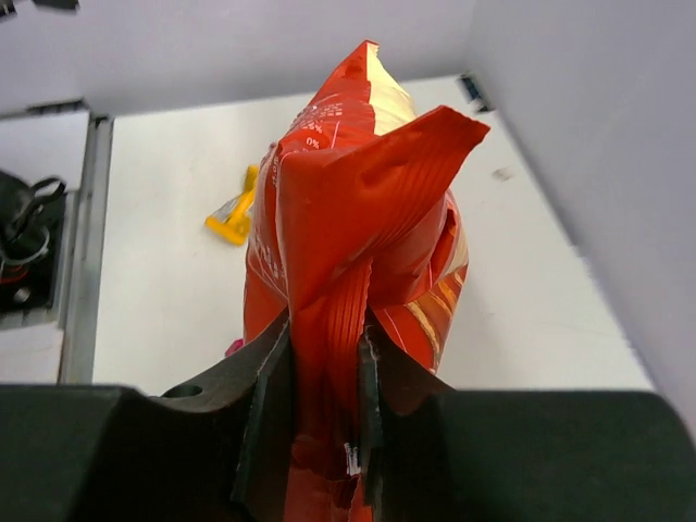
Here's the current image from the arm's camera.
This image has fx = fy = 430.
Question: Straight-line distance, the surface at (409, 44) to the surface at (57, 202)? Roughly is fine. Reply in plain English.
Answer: That's roughly 69 centimetres.

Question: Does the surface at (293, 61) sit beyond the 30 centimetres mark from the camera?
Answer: Yes.

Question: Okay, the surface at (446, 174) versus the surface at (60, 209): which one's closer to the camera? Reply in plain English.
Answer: The closer one is the surface at (446, 174).

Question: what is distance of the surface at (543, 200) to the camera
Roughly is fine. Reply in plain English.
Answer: The surface at (543, 200) sits about 70 centimetres away.

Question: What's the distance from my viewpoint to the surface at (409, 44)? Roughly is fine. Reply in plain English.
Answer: Roughly 83 centimetres from the viewpoint.

